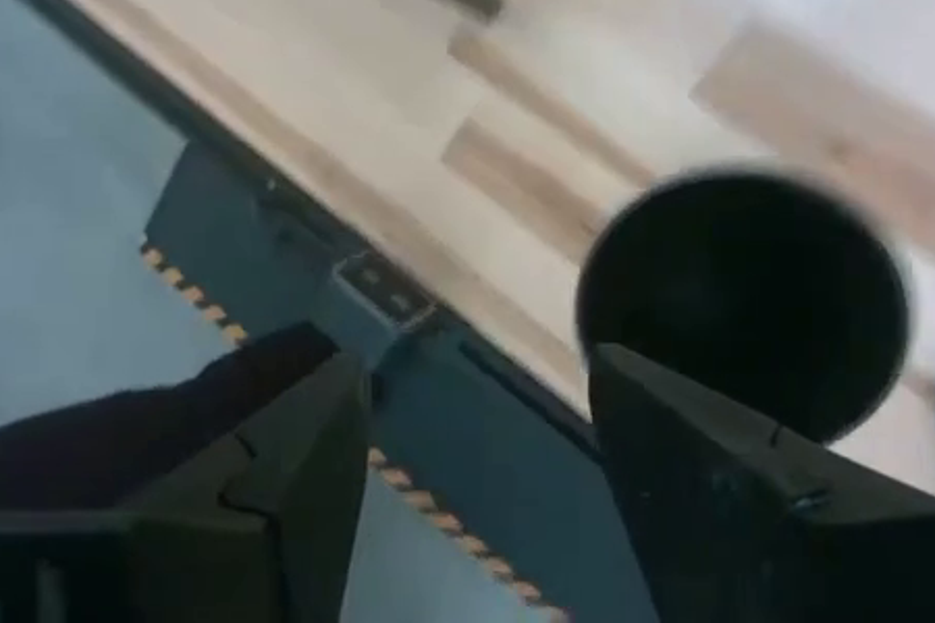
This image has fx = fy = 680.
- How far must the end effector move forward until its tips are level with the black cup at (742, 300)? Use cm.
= 6.1
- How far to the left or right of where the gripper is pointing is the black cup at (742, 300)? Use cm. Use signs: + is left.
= -7.3
